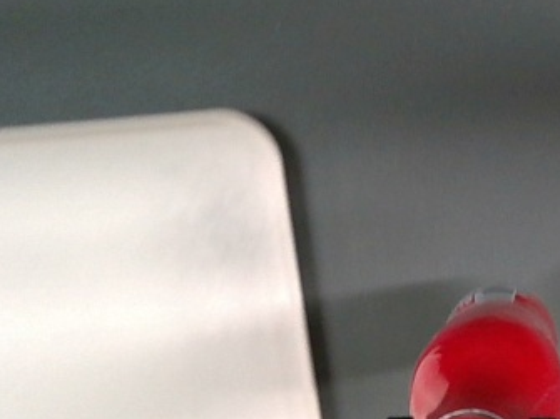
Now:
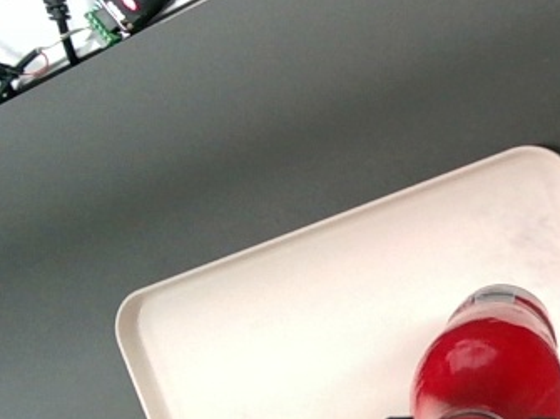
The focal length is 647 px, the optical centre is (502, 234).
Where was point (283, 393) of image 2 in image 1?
out of view
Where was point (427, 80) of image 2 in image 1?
[132, 5]
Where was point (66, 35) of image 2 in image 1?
out of view
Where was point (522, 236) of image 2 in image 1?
[212, 205]
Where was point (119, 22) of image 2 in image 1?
out of view
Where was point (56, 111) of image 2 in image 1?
out of view
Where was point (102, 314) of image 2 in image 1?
out of view
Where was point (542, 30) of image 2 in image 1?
out of view
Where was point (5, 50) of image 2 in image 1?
out of view
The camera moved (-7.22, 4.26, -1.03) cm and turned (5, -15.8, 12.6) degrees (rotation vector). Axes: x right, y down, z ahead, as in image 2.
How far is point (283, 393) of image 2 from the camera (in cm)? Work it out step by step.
Match in image 1: out of view, so can't triangulate
Depth ≈ 47.3 cm
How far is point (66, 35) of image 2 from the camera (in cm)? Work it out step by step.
Match in image 1: out of view, so can't triangulate
Depth ≈ 47.5 cm
